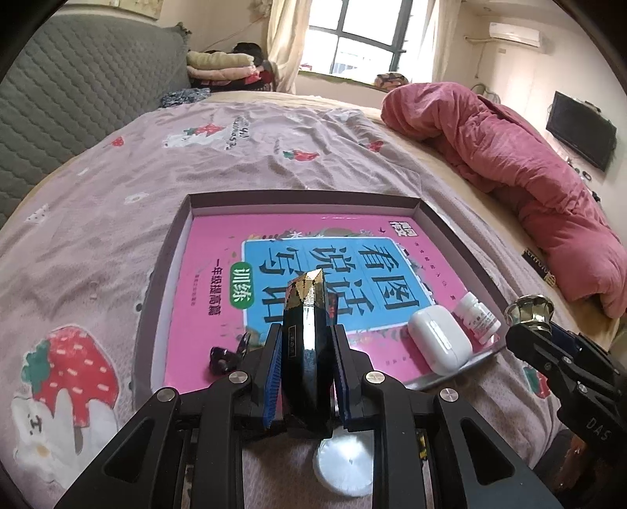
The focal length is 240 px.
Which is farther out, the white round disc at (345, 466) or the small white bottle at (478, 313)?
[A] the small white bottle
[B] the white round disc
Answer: A
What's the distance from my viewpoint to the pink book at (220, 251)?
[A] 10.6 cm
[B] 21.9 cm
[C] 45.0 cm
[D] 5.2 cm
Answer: B
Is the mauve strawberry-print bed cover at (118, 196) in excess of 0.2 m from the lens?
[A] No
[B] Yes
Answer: B
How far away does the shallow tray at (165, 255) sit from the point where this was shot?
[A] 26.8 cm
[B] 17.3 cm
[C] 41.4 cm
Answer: B
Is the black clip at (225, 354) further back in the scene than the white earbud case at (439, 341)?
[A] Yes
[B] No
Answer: B
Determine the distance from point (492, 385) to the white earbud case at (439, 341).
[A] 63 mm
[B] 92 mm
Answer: B
